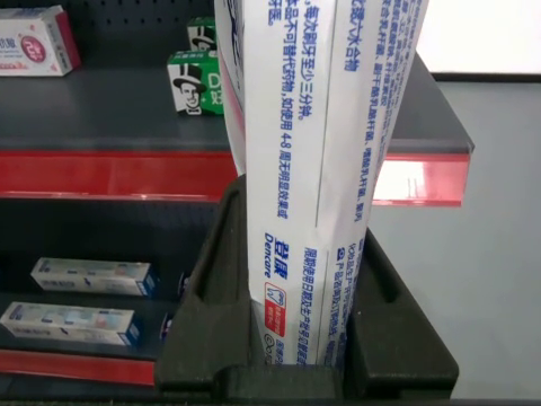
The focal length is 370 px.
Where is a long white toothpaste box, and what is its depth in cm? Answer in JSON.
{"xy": [69, 323], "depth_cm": 60.2}
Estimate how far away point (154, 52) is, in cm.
46.8
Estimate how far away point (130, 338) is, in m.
0.610
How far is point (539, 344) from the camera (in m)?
1.049
